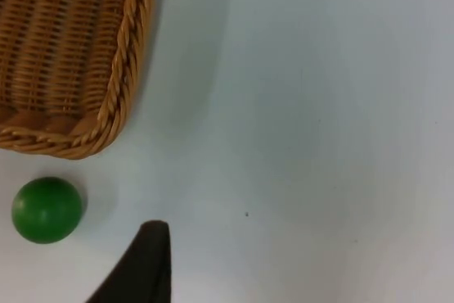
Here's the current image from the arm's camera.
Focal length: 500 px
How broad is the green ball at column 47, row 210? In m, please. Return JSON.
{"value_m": 0.045}
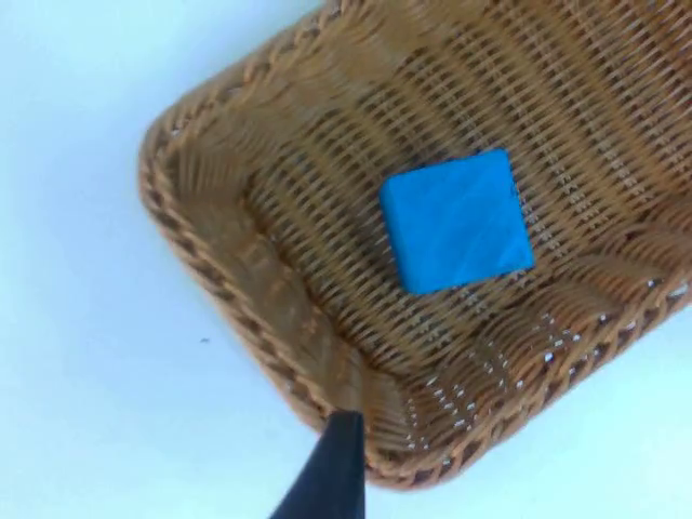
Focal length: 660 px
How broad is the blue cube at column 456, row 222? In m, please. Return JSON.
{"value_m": 0.054}
